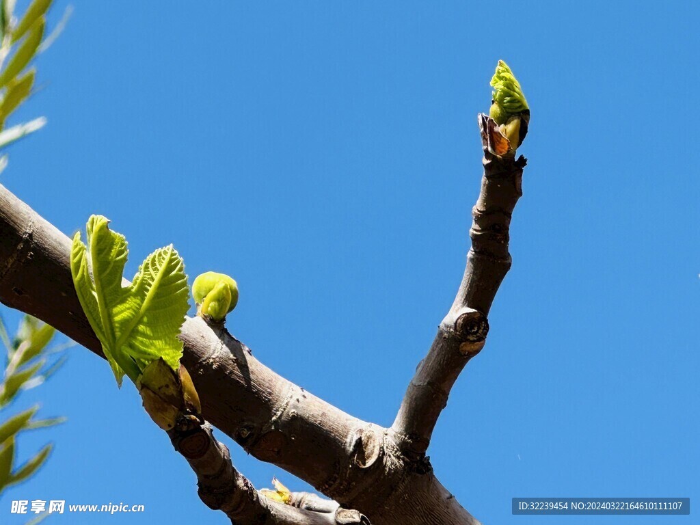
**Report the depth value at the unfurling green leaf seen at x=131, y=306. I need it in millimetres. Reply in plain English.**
The distance from the camera to the unfurling green leaf seen at x=131, y=306 is 359 millimetres.

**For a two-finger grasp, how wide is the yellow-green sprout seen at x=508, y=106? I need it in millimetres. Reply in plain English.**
The yellow-green sprout seen at x=508, y=106 has a width of 13 millimetres.

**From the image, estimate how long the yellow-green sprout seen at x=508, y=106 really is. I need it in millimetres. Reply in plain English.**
End to end, the yellow-green sprout seen at x=508, y=106 spans about 30 millimetres.

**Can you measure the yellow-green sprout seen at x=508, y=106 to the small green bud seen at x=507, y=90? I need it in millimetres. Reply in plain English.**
The segment joining the yellow-green sprout seen at x=508, y=106 and the small green bud seen at x=507, y=90 has a length of 5 millimetres.

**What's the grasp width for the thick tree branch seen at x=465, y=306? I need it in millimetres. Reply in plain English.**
The estimated width of the thick tree branch seen at x=465, y=306 is 12 millimetres.

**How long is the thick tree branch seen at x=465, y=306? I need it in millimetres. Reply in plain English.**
Physically, the thick tree branch seen at x=465, y=306 is about 113 millimetres in length.

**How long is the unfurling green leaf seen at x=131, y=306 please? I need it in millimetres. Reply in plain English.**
Physically, the unfurling green leaf seen at x=131, y=306 is about 50 millimetres in length.

